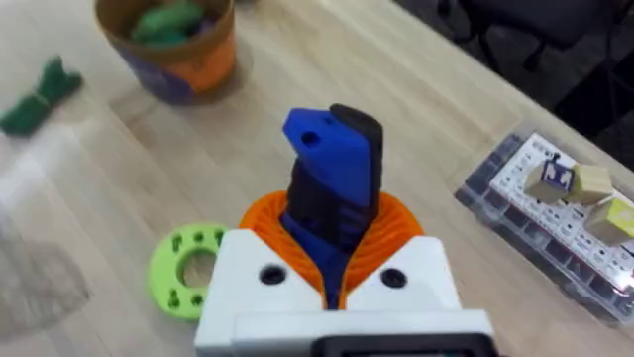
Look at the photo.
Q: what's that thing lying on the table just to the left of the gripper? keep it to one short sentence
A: it's a lime green ring with small holes around it.
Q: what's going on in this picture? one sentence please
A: a white gripper with orange fingers is holding a blue and black object over a light wood table with a few other items scattered around.
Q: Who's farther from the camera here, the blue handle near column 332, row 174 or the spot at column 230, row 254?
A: the blue handle near column 332, row 174
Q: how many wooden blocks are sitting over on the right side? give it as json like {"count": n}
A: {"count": 3}
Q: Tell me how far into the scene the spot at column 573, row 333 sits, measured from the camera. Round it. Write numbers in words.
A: fourteen inches
